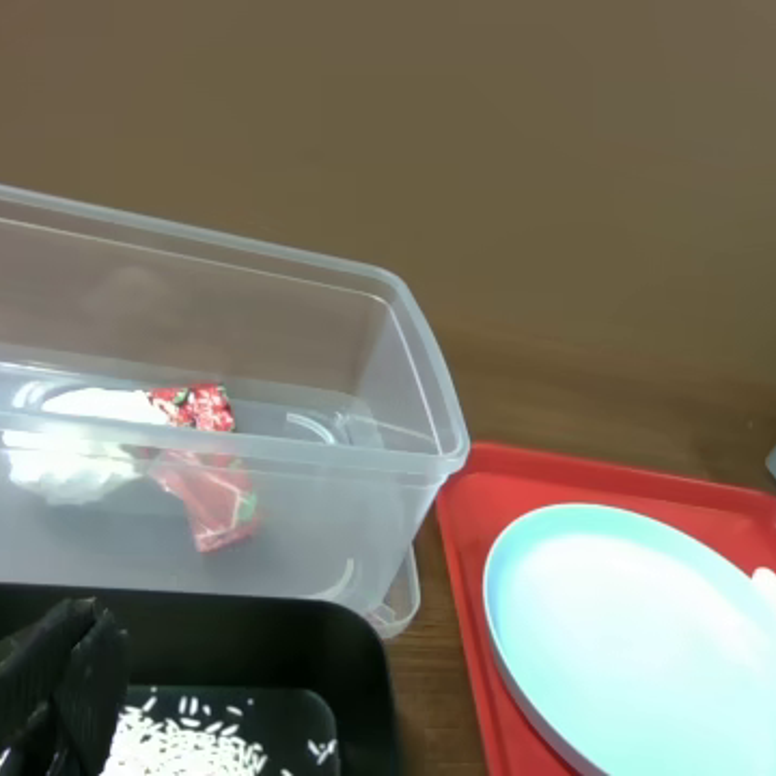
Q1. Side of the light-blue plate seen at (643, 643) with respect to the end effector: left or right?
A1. Right.

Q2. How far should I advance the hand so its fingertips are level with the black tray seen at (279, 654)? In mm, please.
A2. 124 mm.

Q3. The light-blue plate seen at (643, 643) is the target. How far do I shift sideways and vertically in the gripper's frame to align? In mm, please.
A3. Right 94 mm, down 201 mm.

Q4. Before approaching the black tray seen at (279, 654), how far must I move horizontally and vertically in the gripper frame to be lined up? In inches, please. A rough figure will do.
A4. Left 3 in, down 5 in.

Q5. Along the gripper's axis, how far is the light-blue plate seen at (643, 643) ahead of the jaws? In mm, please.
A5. 193 mm.

